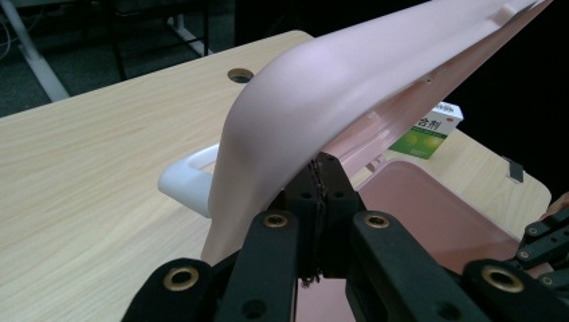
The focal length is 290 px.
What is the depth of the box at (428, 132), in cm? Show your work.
Real size ≈ 9.7 cm
Edges: (408, 153), (456, 106)
Size in the image = √((456 − 408)² + (153 − 106)²) = 67 px
Depth = focal length × real size / size in the image = 290 × 9.7 / 67 = 42.0 cm
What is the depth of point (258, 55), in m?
0.60
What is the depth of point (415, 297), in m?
0.05
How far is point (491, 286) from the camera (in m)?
0.05
